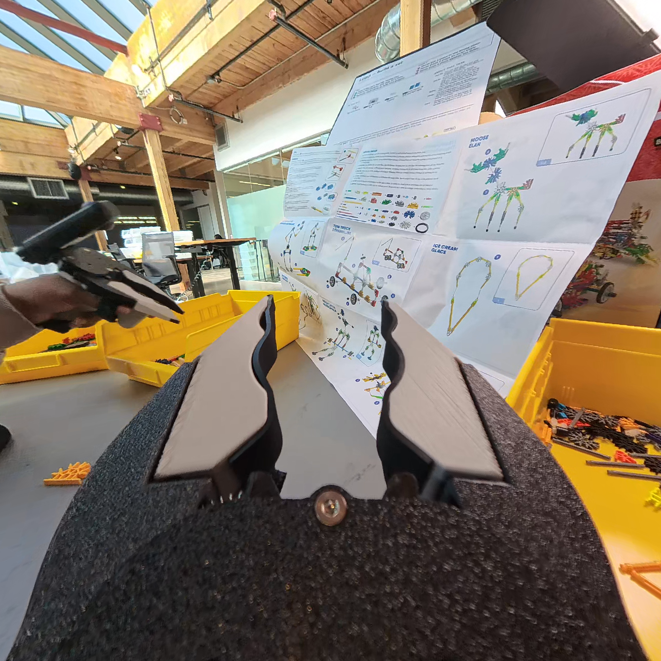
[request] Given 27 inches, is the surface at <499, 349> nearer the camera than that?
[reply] Yes.
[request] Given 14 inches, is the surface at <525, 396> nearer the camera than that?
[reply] Yes.
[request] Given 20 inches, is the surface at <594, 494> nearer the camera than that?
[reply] Yes.
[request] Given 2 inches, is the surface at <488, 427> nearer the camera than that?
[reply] No.
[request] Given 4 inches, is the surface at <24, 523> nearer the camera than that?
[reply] No.
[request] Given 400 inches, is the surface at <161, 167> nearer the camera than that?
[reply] Yes.
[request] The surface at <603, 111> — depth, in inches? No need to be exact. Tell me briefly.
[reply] Maybe 10 inches.
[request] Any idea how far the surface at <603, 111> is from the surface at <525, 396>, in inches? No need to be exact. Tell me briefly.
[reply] Looks like 11 inches.
